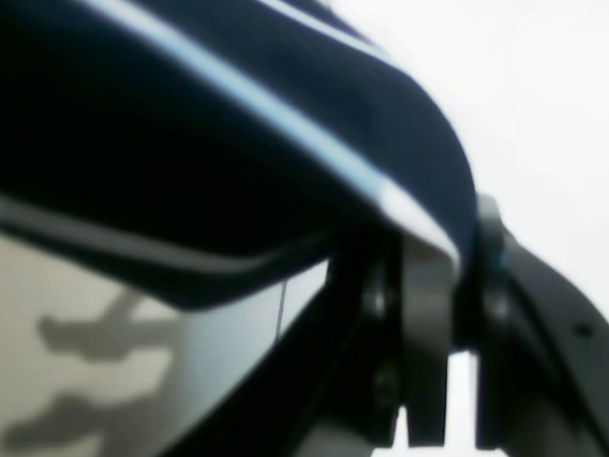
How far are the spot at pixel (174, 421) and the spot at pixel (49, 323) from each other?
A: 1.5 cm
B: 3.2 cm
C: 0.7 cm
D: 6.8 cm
D: 6.8 cm
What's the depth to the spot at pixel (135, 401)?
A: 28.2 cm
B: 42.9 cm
A: 28.2 cm
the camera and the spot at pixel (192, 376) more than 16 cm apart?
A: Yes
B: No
A: Yes
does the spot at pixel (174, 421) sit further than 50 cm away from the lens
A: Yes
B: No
B: No
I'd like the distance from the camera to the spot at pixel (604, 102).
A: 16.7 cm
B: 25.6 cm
B: 25.6 cm
